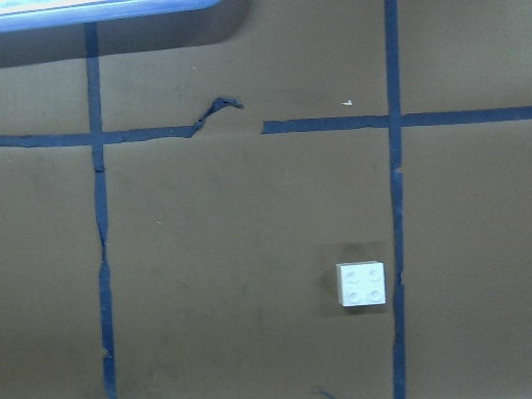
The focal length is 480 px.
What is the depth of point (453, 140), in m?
0.379
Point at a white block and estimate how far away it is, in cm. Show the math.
Position in the image: (362, 288)
Opposite edges: (338, 285), (383, 282)
Size in pixels = sqrt((383 - 338)^2 + (285 - 282)^2) = 45 px
Physical size ≈ 3.4 cm
Distance = focal length * physical size / size in pixels = 480 * 3.4 / 45 = 36.3 cm
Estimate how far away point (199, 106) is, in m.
0.385
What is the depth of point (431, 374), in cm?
39.0
